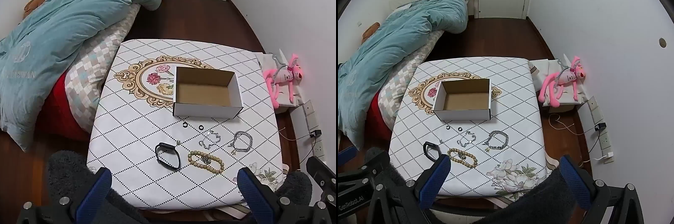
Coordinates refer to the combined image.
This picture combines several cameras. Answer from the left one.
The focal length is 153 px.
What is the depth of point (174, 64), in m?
0.495
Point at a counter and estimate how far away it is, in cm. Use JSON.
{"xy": [127, 143], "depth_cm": 38.3}
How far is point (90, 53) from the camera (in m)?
0.468
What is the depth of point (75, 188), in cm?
26.5
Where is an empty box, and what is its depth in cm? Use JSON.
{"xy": [207, 94], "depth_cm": 44.9}
